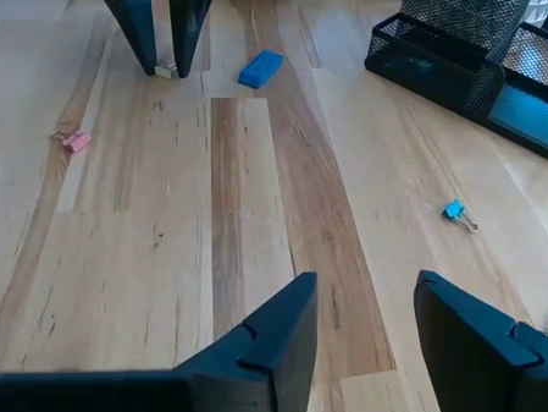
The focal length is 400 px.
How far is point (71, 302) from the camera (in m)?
0.20
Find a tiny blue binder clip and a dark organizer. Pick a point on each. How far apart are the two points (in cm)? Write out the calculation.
Tiny blue binder clip: at (455, 214), depth ≈ 26.6 cm
Dark organizer: at (529, 83), depth ≈ 39.2 cm
Gap across the image ≈ 17.2 cm
Depth gap = 39.2 - 26.6 = 12.6 cm
Distance = √(gap across the image² + depth gap²) = √(17.2² + 12.6²) = 21.3 cm
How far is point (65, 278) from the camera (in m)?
0.20
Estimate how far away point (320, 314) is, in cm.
21.1
